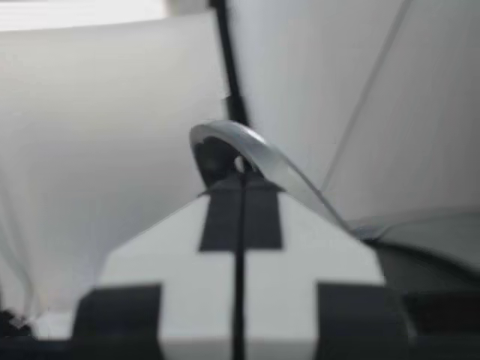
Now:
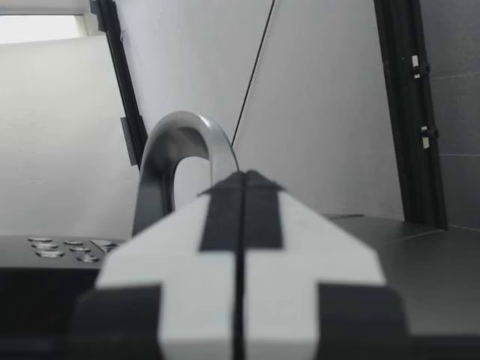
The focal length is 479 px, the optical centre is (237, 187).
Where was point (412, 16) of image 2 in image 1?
out of view
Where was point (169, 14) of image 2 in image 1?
out of view
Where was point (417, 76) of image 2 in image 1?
out of view
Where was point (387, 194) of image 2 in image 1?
out of view
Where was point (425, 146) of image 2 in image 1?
out of view
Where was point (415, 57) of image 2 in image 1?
out of view
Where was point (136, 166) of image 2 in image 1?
hidden
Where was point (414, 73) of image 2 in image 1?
out of view
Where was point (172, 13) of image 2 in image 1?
out of view
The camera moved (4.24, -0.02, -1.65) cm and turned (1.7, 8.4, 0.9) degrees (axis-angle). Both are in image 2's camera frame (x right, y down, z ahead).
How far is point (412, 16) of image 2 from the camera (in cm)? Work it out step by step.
In image 1: out of view, so can't triangulate
Depth by eye ≈ 28.6 cm
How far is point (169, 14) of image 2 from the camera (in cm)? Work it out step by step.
In image 1: out of view, so can't triangulate
Depth by eye ≈ 56.8 cm
